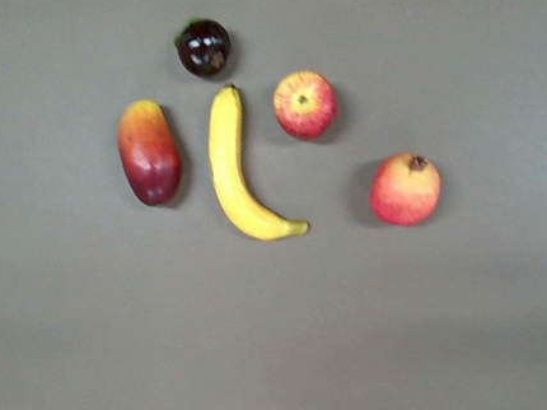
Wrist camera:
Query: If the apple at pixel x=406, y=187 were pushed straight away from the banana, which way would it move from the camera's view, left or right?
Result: right
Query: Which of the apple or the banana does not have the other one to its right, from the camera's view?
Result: the apple
